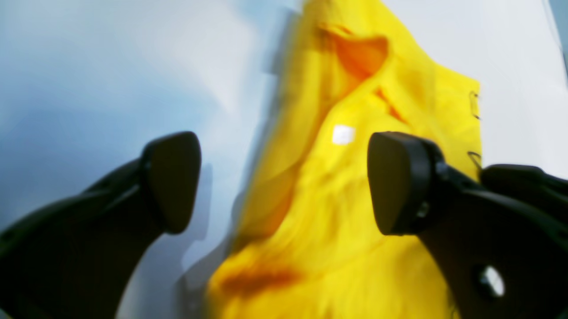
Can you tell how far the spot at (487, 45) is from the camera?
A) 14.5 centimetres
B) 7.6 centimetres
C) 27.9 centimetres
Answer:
C
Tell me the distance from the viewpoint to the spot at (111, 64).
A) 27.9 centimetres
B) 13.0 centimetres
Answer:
B
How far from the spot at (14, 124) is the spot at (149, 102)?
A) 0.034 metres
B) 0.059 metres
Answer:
B
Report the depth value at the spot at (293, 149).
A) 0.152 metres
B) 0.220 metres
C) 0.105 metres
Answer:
A
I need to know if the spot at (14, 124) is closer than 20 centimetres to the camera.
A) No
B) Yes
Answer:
B
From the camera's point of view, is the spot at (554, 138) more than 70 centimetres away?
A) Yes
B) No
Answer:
B
